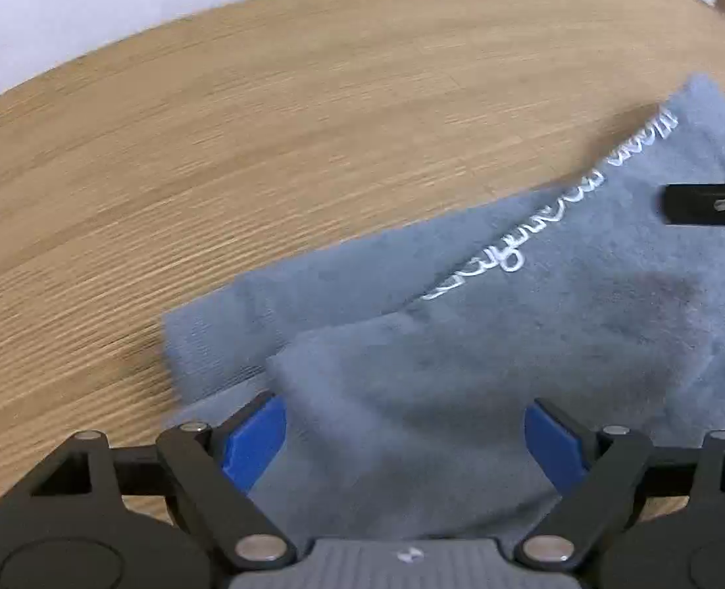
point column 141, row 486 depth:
89 millimeters
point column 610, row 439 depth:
89 millimeters
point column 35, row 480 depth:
74 millimeters
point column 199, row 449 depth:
90 millimeters
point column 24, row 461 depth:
211 millimeters
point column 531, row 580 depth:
52 millimeters
